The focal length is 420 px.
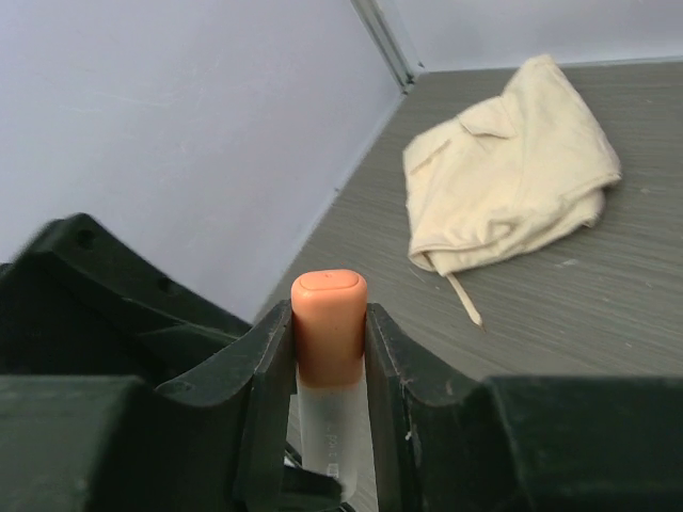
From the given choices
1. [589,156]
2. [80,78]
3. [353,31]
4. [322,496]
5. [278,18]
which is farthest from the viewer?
[353,31]

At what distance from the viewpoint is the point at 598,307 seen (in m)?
0.450

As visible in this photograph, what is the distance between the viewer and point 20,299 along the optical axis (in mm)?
136

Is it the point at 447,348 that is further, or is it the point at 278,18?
the point at 278,18

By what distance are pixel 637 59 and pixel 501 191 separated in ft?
0.951

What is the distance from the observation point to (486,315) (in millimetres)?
516

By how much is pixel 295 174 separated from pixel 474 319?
1.466 feet

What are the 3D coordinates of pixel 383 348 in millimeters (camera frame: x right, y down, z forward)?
(11, 21, 98)

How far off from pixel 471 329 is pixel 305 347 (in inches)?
16.68

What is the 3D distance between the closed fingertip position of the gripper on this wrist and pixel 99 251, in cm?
8.6

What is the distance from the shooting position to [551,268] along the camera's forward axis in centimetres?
50.0

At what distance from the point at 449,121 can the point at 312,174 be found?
0.276 metres

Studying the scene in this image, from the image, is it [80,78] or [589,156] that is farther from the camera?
[80,78]

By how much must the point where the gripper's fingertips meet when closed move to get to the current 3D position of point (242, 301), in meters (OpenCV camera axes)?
(-0.176, 0.060, 0.654)

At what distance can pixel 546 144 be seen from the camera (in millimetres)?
533

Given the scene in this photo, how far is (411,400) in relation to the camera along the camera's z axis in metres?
0.063

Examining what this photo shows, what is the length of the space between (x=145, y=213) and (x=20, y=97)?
0.682ft

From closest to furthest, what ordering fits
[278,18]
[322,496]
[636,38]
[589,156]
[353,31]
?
[322,496], [589,156], [636,38], [278,18], [353,31]

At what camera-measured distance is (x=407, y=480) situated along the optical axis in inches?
2.61

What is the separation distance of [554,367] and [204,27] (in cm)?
65.8

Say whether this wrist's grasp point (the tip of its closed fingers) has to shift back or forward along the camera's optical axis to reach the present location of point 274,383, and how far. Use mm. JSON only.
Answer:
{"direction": "back", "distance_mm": 58}

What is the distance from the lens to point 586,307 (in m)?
0.457

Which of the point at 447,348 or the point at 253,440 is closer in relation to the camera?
the point at 253,440

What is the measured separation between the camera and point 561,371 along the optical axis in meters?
0.437

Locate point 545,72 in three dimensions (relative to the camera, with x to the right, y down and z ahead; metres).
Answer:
(0.299, -0.269, 0.591)

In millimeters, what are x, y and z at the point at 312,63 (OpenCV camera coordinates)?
(-43, -360, 761)

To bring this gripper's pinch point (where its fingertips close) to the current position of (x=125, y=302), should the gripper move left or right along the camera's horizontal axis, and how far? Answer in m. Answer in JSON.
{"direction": "left", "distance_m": 0.074}
